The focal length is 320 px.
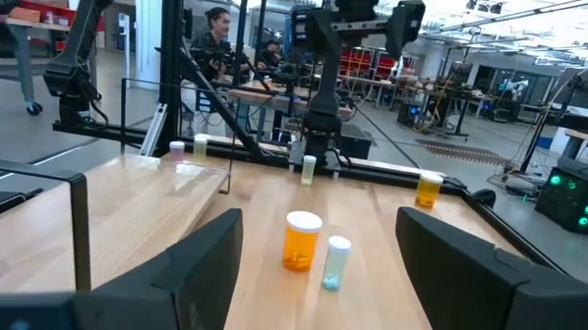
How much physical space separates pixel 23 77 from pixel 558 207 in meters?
5.889

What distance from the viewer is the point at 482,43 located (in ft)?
15.765

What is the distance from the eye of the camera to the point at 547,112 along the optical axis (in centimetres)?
349.4

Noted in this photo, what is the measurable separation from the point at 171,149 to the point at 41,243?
33.8 cm

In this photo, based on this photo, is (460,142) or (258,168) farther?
(460,142)

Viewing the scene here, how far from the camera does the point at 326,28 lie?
43.1 cm

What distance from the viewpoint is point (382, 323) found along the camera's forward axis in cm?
34.1

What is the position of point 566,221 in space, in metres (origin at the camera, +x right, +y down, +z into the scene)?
(2.703, 0.561, 3.078)

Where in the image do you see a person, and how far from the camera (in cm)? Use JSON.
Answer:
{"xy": [216, 27], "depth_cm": 271.2}

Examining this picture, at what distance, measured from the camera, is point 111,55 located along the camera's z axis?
4.464m

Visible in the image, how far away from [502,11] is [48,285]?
19.802ft

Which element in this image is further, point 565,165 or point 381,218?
point 565,165

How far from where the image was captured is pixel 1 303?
3.3 cm

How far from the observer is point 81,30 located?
0.768 metres

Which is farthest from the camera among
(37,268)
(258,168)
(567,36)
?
(567,36)

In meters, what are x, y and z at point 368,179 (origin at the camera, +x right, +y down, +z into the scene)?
(0.183, 0.035, 0.784)

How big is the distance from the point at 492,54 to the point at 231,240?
19.352 ft

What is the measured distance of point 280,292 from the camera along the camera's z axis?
1.194 feet
